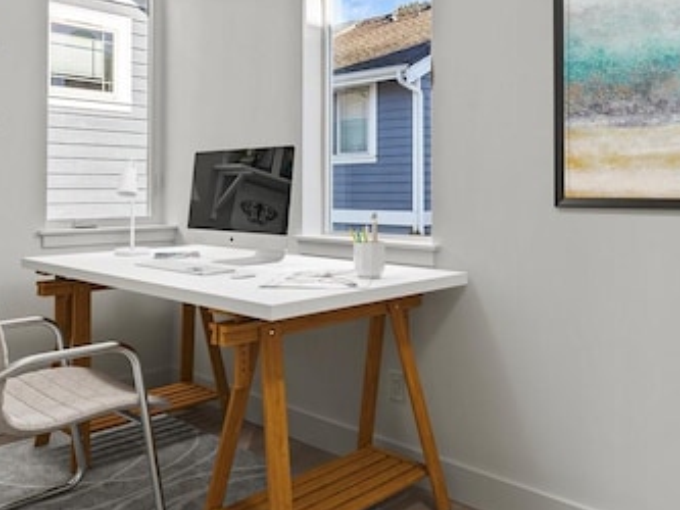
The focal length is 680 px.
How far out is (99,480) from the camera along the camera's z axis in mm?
2561

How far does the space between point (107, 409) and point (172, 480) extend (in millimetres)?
714

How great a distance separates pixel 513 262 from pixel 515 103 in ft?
1.72

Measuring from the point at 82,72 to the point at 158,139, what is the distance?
1.72 ft

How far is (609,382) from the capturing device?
2054 millimetres

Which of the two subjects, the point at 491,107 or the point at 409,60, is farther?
the point at 409,60

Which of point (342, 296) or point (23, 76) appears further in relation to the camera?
point (23, 76)

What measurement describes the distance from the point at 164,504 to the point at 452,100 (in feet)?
5.53

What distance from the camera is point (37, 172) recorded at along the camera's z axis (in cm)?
310

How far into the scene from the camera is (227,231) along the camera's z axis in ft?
8.83

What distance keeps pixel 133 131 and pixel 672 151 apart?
2.71m

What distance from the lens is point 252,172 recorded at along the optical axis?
2.62m

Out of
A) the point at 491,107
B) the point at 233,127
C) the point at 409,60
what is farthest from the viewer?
the point at 233,127

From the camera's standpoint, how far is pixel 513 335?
2259 millimetres

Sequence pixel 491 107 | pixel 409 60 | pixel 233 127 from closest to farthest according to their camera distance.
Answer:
pixel 491 107 < pixel 409 60 < pixel 233 127

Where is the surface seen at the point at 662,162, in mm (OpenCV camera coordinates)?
(907, -266, 1888)

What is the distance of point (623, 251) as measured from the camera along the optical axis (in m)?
1.99

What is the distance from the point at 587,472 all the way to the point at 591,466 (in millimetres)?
25

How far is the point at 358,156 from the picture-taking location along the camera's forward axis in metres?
2.99

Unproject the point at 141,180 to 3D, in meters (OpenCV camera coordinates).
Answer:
(-1.06, -0.41, 3.59)

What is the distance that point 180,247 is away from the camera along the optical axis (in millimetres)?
3512

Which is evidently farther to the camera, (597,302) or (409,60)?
(409,60)

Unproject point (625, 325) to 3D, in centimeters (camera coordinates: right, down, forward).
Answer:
(83, 20, 201)
